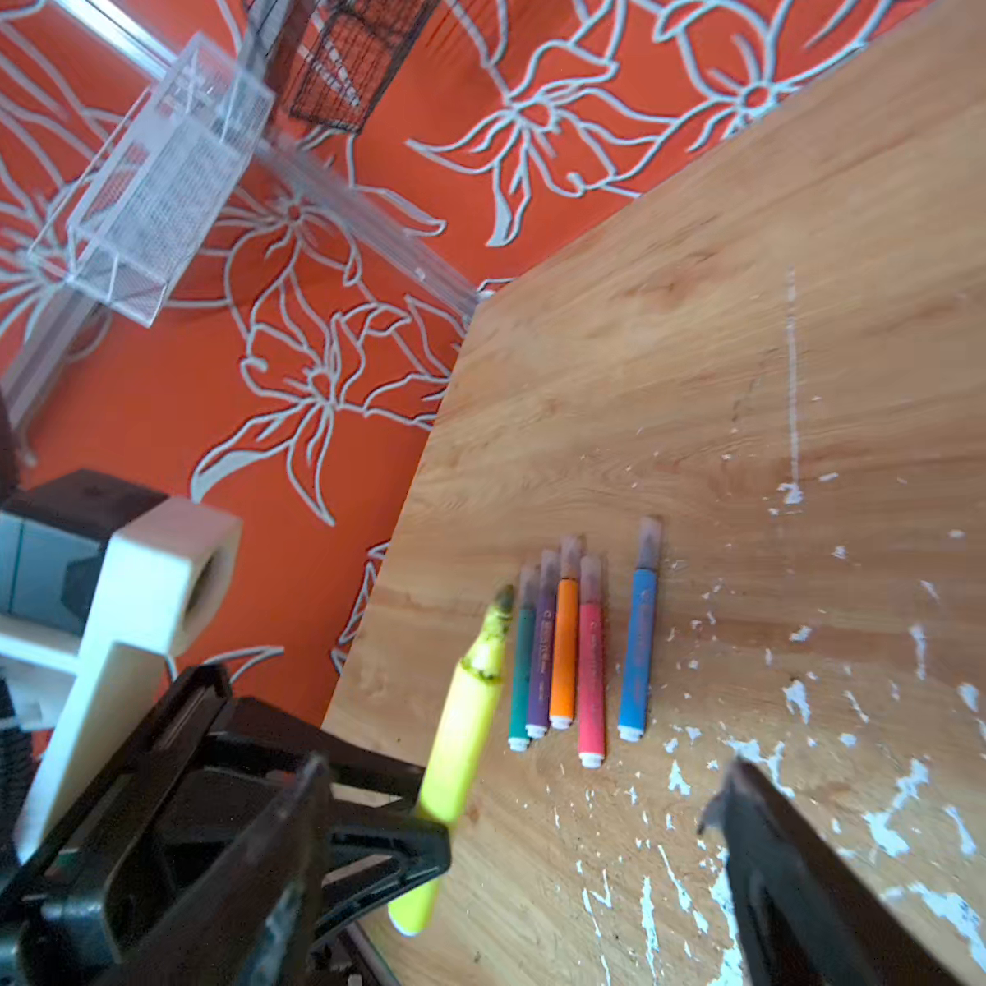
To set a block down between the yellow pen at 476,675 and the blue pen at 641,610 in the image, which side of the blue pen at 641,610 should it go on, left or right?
left
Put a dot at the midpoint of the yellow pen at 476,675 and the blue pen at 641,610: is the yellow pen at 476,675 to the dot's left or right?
left
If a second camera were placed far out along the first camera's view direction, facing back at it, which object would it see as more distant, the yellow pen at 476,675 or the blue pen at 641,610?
the yellow pen
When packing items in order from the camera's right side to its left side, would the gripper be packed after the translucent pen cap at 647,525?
yes
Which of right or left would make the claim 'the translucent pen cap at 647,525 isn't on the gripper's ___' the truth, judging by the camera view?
left
